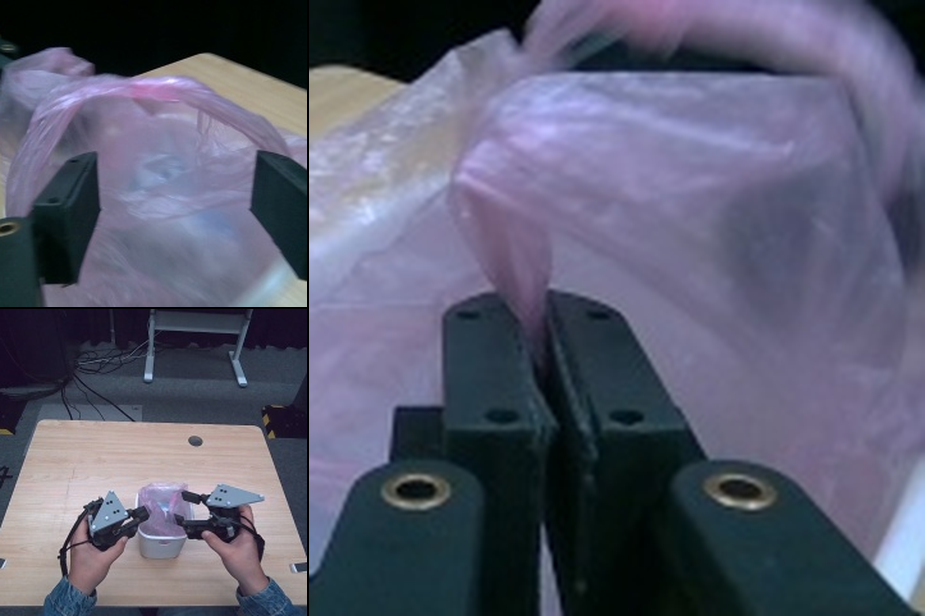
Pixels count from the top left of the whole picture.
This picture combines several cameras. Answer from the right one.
Does the gap between the lens and the bag at pixel <641, 222> exceed 70 millimeters?
yes
the depth at the spot at pixel <496, 450>?
79 millimeters
Is the spot at pixel <364, 6> less than 2700 millimeters away from where the picture was taken?
yes
Straight-line distance, the spot at pixel <496, 450> to the bag at pixel <641, 222>?
42 millimeters
Say the depth of the spot at pixel <828, 462>.
133 millimeters
I want to know how far the spot at pixel <793, 363> is from the spot at pixel <759, 370>.
5 millimeters
Find the depth of the spot at pixel <793, 363>.
124 millimeters
